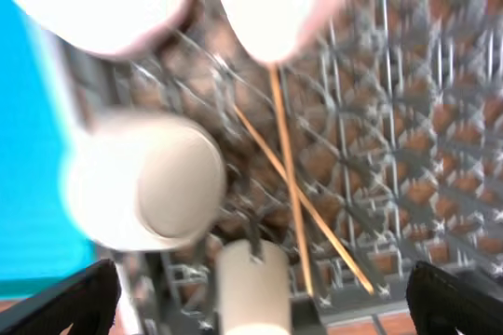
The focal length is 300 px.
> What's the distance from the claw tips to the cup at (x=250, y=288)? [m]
The gap is 0.18 meters.
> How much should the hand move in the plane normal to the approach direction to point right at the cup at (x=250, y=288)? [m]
Shift 0.01 meters left and 0.13 meters down.
